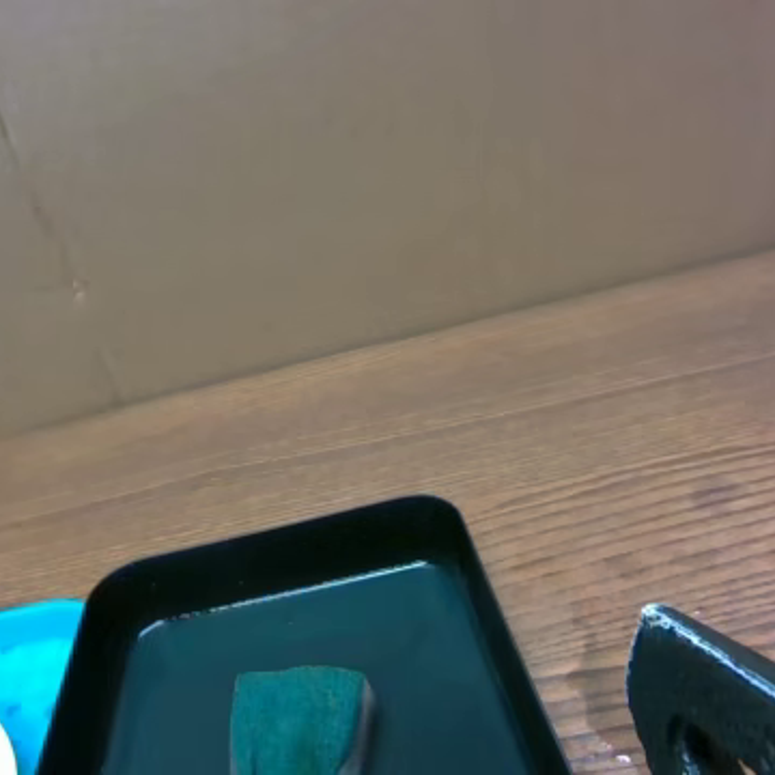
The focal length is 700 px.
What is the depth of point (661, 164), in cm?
56.6
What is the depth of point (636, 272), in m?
0.61
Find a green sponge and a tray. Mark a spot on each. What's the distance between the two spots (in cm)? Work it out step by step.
Green sponge: pixel (304, 707), depth ≈ 26.4 cm
Tray: pixel (347, 590), depth ≈ 35.4 cm
Offset across the image ≈ 3.0 cm
Depth offset = 35.4 - 26.4 = 9.0 cm
Total distance = √(offset across the image² + depth offset²) = √(3.0² + 9.0²) = 9.5 cm
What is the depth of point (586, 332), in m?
0.55
